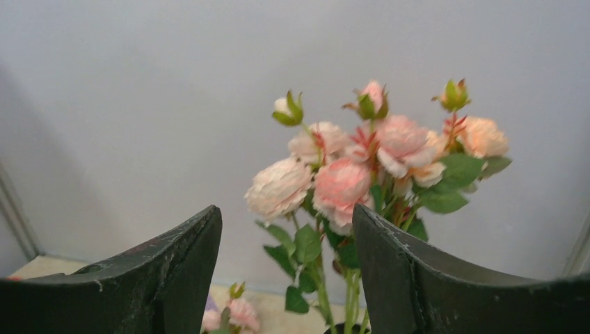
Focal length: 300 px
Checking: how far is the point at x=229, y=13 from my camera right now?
About 46.7 centimetres from the camera.

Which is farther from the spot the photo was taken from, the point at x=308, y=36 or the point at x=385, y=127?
The point at x=308, y=36, by depth.

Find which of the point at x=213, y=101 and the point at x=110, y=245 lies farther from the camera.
I'd go with the point at x=110, y=245.

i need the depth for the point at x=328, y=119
The point at x=328, y=119 sits about 49.6 centimetres away.

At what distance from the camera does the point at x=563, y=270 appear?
49.7 centimetres, roughly.

